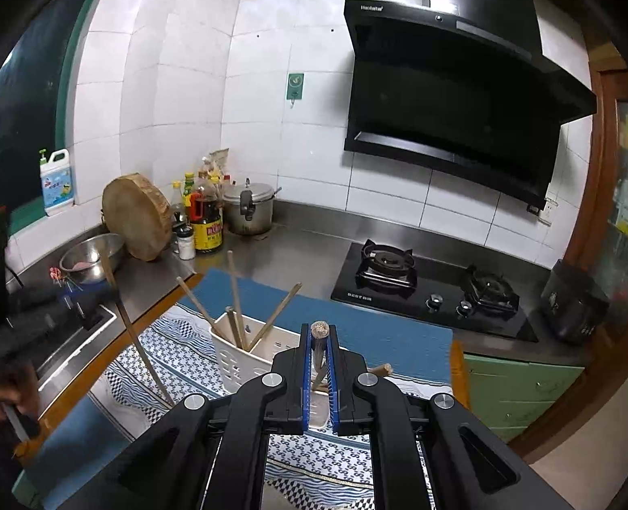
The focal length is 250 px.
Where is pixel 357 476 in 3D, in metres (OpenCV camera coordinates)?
(0.064, 0.325, 0.255)

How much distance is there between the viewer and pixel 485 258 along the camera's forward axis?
0.924m

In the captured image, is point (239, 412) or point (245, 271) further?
point (245, 271)

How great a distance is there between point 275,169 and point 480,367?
3.659 ft

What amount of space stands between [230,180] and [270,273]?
640mm

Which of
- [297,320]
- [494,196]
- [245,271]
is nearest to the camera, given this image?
[297,320]

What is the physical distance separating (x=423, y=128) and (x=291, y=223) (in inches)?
27.89

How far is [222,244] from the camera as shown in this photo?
3.052 ft

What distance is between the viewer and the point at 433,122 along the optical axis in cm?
74.3

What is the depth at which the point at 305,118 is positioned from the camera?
0.948 metres

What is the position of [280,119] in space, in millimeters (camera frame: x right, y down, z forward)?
(-145, -599, 974)

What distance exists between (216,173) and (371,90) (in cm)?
75.0

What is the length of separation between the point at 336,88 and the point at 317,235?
0.651m

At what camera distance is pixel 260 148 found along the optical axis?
1.056 m

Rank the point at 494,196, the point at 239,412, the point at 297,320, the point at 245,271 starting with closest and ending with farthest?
the point at 239,412, the point at 297,320, the point at 245,271, the point at 494,196

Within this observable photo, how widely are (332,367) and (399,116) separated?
3.058 ft

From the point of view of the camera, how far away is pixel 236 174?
3.750ft

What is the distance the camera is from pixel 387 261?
831mm

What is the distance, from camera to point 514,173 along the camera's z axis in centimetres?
71.7

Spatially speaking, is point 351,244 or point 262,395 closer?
point 262,395

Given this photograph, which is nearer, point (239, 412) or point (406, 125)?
point (239, 412)

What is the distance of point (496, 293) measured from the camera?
0.719 m

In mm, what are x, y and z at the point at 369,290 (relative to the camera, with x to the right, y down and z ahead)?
(169, 108, 747)
